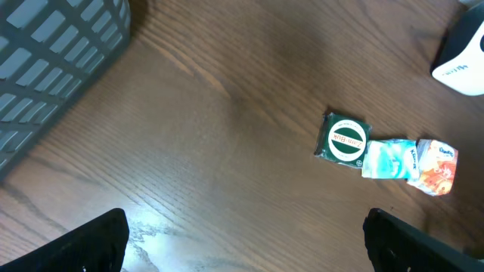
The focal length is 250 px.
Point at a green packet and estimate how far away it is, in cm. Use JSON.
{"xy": [343, 136], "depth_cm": 33.0}
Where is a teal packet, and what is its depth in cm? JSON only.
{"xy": [390, 162], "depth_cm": 33.2}
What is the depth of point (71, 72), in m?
0.244
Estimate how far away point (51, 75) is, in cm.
22.1
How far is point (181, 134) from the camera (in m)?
0.325
